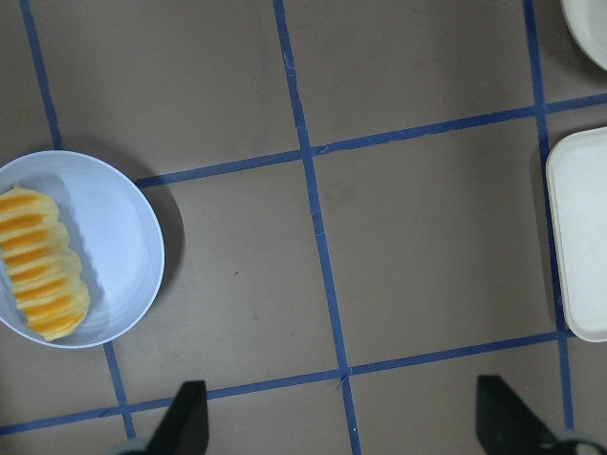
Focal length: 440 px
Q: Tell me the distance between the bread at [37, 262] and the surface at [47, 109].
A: 15.4 centimetres
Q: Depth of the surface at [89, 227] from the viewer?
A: 46.3 centimetres
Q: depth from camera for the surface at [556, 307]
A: 47.1 centimetres
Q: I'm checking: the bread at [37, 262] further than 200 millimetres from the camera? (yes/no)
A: yes
